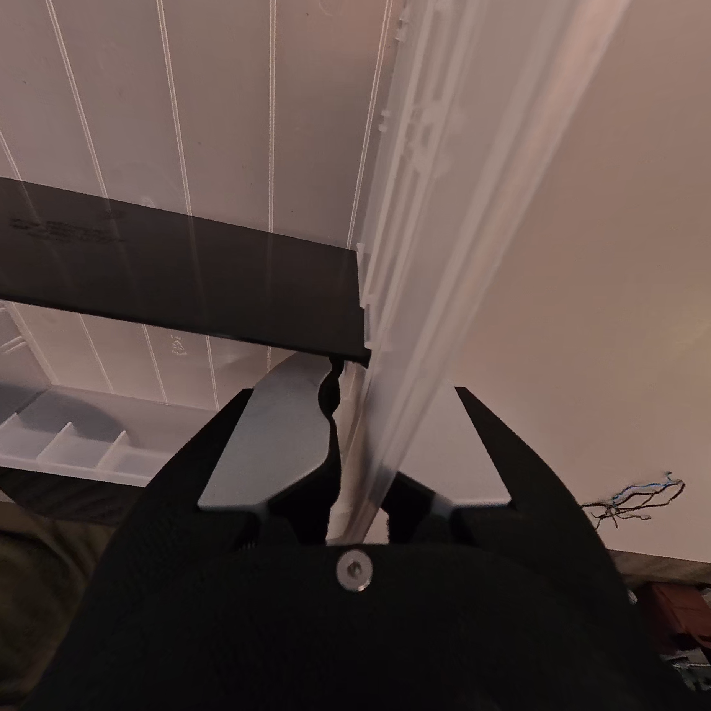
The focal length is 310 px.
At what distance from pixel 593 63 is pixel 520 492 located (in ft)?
0.23

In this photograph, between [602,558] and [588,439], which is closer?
[602,558]

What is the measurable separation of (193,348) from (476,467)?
0.572 feet

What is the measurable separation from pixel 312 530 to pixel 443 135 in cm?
10.8

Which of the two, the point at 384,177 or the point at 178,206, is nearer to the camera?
the point at 384,177

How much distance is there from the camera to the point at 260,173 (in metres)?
0.13

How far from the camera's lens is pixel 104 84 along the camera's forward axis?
0.11 m

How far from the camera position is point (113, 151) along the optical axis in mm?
124

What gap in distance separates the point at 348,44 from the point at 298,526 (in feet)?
0.47

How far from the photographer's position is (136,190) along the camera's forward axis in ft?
0.44

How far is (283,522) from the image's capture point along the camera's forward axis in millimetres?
60

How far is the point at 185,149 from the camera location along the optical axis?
0.12 m

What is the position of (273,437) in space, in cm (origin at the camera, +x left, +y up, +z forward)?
(2.1, -2.1, 8.0)

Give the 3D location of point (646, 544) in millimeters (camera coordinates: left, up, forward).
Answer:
(-340, -221, 354)

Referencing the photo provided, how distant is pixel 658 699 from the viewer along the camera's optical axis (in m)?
0.04

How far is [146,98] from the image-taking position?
11.3 cm

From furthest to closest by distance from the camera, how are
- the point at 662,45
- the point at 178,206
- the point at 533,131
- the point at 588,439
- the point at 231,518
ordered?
the point at 588,439, the point at 178,206, the point at 662,45, the point at 231,518, the point at 533,131

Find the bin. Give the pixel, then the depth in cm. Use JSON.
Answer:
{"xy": [393, 346], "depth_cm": 7.1}
